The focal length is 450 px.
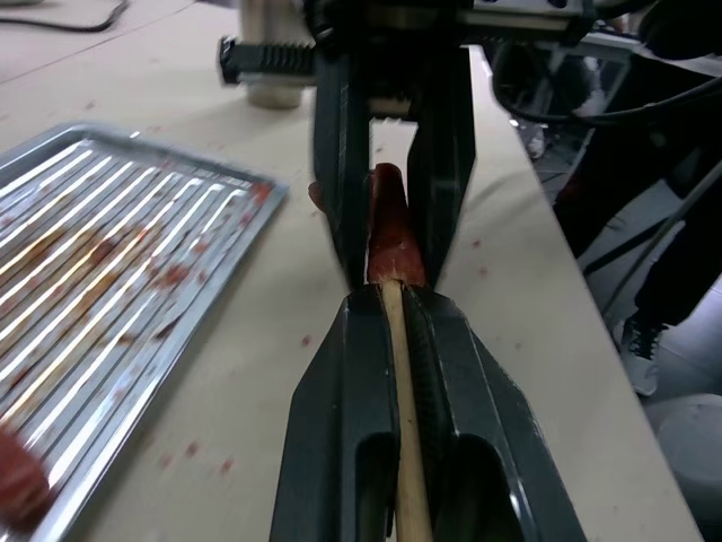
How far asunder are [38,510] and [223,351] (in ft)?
0.241

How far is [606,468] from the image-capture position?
0.534ft

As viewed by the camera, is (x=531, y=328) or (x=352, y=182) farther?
(x=531, y=328)

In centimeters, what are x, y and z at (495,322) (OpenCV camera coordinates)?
(6.5, 2.3, 21.1)

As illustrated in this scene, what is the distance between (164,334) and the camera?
17.2 cm

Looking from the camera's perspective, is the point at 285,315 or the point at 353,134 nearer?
the point at 353,134

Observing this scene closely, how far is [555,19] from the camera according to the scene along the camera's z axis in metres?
0.119

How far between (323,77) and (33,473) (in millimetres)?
131

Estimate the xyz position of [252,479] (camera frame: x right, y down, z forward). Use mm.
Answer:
(-34, 66, 142)

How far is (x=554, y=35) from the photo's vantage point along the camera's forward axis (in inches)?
4.83

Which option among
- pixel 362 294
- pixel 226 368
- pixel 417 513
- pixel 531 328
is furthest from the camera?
pixel 531 328

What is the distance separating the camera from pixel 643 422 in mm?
180

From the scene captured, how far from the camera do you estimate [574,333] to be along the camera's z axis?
0.212 meters

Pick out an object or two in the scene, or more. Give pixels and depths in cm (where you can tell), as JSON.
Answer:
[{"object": "wooden skewer", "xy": [407, 424]}, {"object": "sausage", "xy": [393, 236], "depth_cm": 11.6}]

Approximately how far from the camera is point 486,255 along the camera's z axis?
0.818 ft

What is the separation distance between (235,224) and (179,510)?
0.140m

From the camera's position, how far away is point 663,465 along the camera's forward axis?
0.547 feet

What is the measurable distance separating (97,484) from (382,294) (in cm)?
10.4
